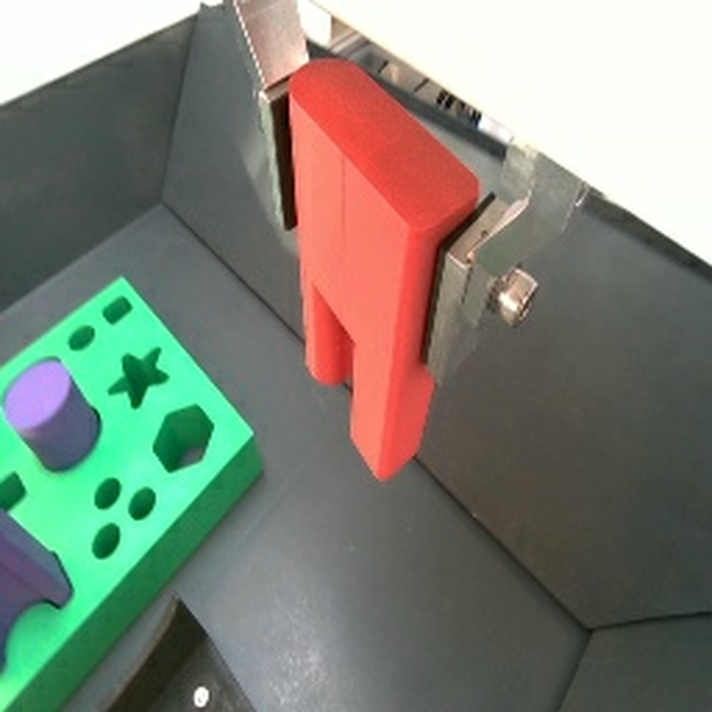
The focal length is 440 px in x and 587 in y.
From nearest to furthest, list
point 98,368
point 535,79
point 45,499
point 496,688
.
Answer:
point 535,79
point 496,688
point 45,499
point 98,368

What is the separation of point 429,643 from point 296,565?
4.67 inches

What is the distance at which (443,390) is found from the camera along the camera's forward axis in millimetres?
394

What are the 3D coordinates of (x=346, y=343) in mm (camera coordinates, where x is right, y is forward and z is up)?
(-1, 185, 4)

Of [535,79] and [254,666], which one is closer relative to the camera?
[535,79]

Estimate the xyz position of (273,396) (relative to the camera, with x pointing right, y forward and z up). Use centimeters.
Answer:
(-7.8, 45.8, -3.2)

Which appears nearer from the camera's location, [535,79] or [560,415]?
[535,79]

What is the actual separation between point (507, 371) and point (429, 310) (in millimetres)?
268

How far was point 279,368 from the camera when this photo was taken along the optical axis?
475mm

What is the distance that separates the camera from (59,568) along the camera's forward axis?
0.318 meters

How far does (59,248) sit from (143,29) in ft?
0.783

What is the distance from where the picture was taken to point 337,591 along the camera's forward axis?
14.21 inches

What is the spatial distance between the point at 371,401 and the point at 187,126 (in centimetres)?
54.6

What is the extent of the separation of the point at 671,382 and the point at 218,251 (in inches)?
19.08

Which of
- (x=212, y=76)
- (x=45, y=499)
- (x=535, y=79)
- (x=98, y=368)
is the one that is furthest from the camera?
(x=212, y=76)

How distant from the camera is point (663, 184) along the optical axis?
0.061 metres

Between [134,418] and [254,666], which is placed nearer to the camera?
[254,666]

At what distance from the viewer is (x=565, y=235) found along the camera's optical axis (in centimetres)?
33.6

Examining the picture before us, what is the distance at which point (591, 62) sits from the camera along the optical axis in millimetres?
61

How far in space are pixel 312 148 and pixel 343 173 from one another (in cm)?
1.5

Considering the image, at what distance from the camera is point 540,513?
35.0 centimetres

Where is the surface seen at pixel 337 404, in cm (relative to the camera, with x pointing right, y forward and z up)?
(-1.0, 45.1, -3.8)

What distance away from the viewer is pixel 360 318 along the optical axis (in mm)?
139
